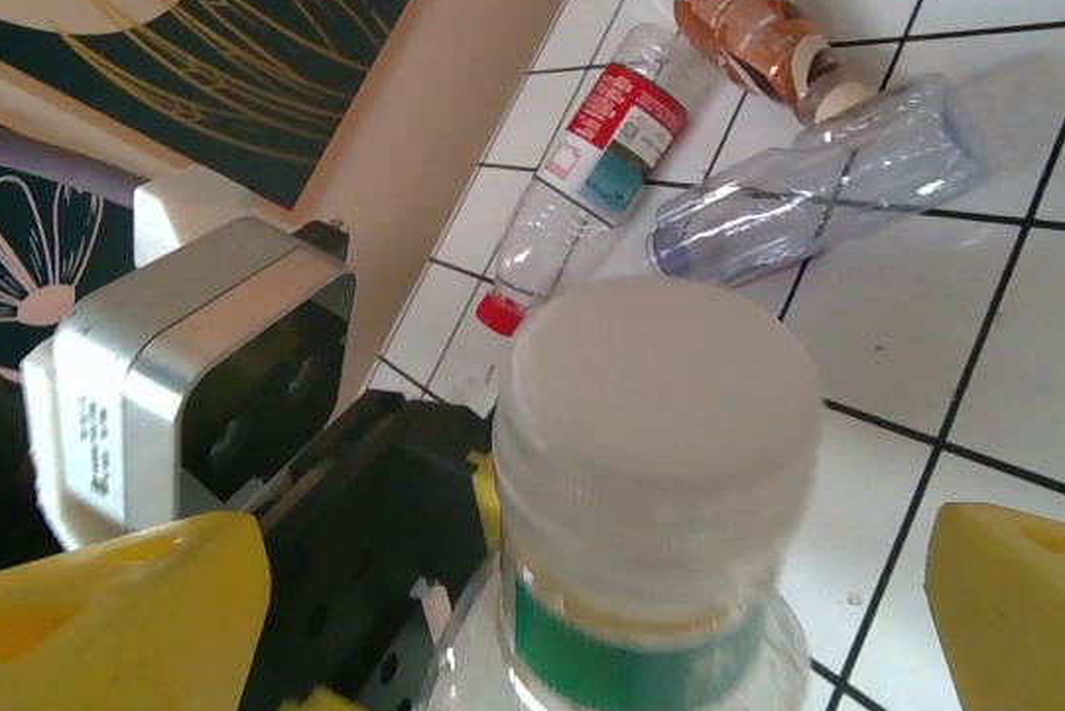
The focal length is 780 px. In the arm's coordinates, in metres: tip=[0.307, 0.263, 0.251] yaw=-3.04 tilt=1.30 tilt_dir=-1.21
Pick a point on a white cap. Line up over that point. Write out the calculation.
White cap: pixel (660, 412)
Where the gripper would land: below the picture
Gap right in the picture ≈ 0.016 m
Gap up in the picture ≈ 0.009 m
Picture right, in the arm's axes = (cos(yaw), sin(yaw)) = (cos(-3.04), sin(-3.04)) = (-0.995, -0.101)
Picture up, in the arm's axes = (-sin(yaw), cos(yaw)) = (0.101, -0.995)
Move = gap right * picture right + gap up * picture up = 0.016 * (-0.995, -0.101) + 0.009 * (0.101, -0.995) = (-0.015, -0.011) m
Goal = tip + move = (0.307, 0.263) + (-0.015, -0.011) = (0.292, 0.252) m
Distance to move = sqrt((-0.015)^2 + (-0.011)^2) = 0.019 m
Lined up before the move (within 0.02 m)? 0.019 < 0.02, so yes
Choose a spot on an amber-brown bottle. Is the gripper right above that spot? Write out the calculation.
Amber-brown bottle: pixel (760, 38)
Where the gripper would land: below the picture
Gap right in the picture ≈ -0.028 m
Gap up in the picture ≈ 0.339 m
Picture right, in the arm's axes = (cos(yaw), sin(yaw)) = (cos(-3.04), sin(-3.04)) = (-0.995, -0.101)
Picture up, in the arm's axes = (-sin(yaw), cos(yaw)) = (0.101, -0.995)
Move = gap right * picture right + gap up * picture up = -0.028 * (-0.995, -0.101) + 0.339 * (0.101, -0.995) = (0.062, -0.334) m
Goal = tip + move = (0.307, 0.263) + (0.062, -0.334) = (0.369, -0.071) m
Distance to move = sqrt(0.062^2 + (-0.334)^2) = 0.340 m
Lined up (within 0.02 m)? 0.340 >= 0.02, so no
